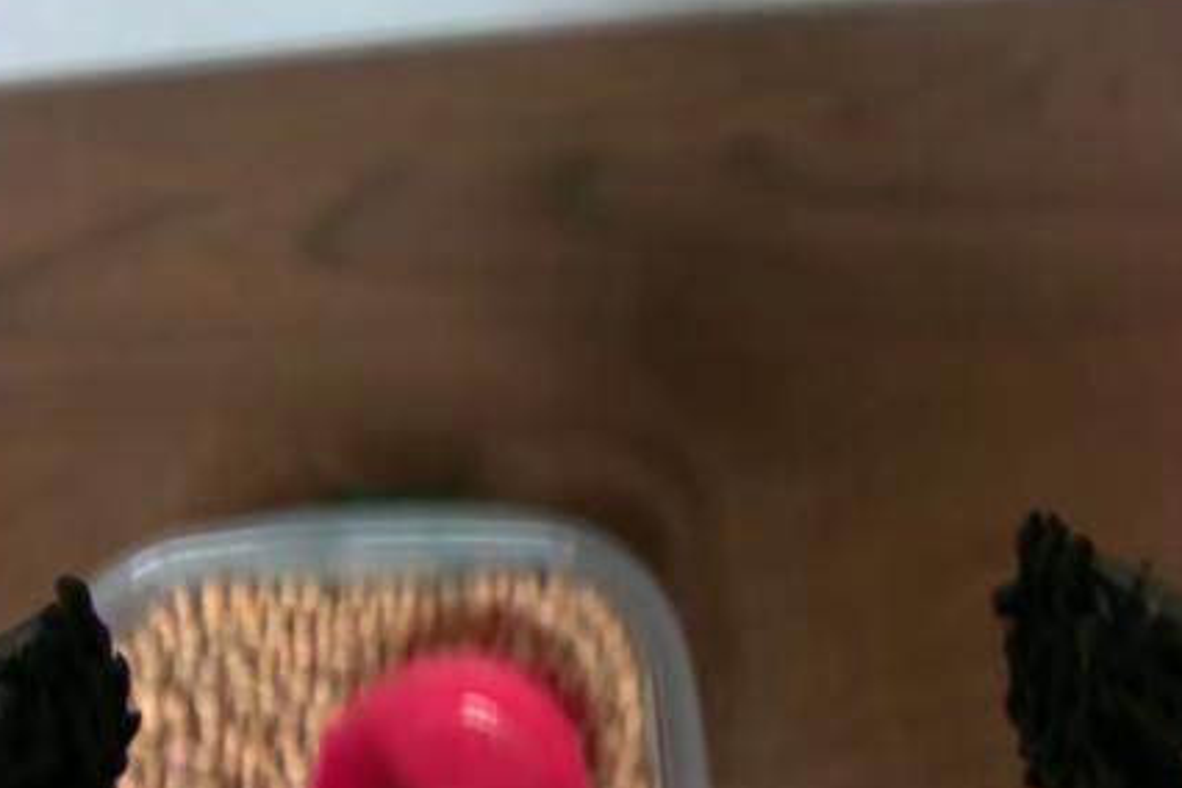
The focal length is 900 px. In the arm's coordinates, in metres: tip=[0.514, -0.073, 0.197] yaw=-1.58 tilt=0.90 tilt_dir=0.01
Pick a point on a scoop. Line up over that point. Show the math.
Scoop: at (450, 756)
Spot straight below the gripper: (546, 727)
Error right in the image: about -0.023 m
Error up in the image: about -0.007 m
Image right, in the arm's axes = (cos(yaw), sin(yaw)) = (cos(-1.58), sin(-1.58)) = (-0.009, -1.000)
Image up, in the arm's axes = (-sin(yaw), cos(yaw)) = (1.000, -0.009)
Move = error right * image right + error up * image up = -0.023 * (-0.009, -1.000) + (-0.007) * (1.000, -0.009) = (-0.007, 0.023) m
Goal = tip + move = (0.514, -0.073) + (-0.007, 0.023) = (0.507, -0.050) m
Length of the move = sqrt((-0.007)^2 + 0.023^2) = 0.024 m
Lined up before moving (within 0.02 m)? 0.024 >= 0.02, so no
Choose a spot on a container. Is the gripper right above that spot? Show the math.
Container: at (339, 542)
Spot straight below the gripper: (546, 727)
Error right in the image: about -0.052 m
Error up in the image: about 0.043 m
Image right, in the arm's axes = (cos(yaw), sin(yaw)) = (cos(-1.58), sin(-1.58)) = (-0.009, -1.000)
Image up, in the arm's axes = (-sin(yaw), cos(yaw)) = (1.000, -0.009)
Move = error right * image right + error up * image up = -0.052 * (-0.009, -1.000) + 0.043 * (1.000, -0.009) = (0.043, 0.052) m
Goal = tip + move = (0.514, -0.073) + (0.043, 0.052) = (0.557, -0.021) m
Length of the move = sqrt(0.043^2 + 0.052^2) = 0.067 m
Lined up (within 0.02 m)? 0.067 >= 0.02, so no
